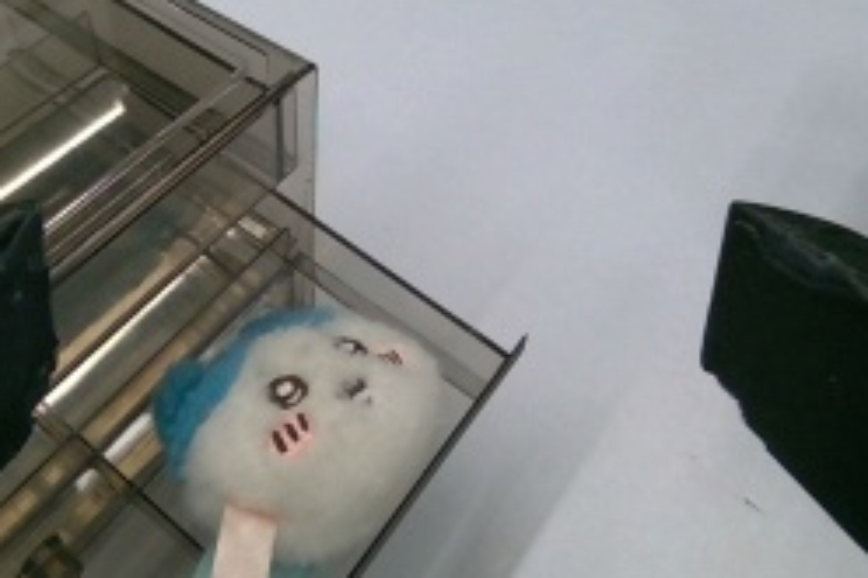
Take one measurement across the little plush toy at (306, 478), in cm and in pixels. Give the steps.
Actual size ≈ 4.6 cm
Opposite edges: (182, 482), (416, 475)
Apparent size = √((416 − 182)² + (482 − 475)²) = 234 px
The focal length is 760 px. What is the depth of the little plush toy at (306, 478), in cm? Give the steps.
Distance from the camera = focal length × actual size ÷ apparent size = 760 × 4.6 ÷ 234 = 14.9 cm
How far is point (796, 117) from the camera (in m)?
0.30
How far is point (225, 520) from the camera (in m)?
0.14
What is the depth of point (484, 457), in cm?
21.9
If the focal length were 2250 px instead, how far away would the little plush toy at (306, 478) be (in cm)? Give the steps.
Distance from the camera = focal length × actual size ÷ apparent size = 2250 × 4.6 ÷ 234 = 44.2 cm
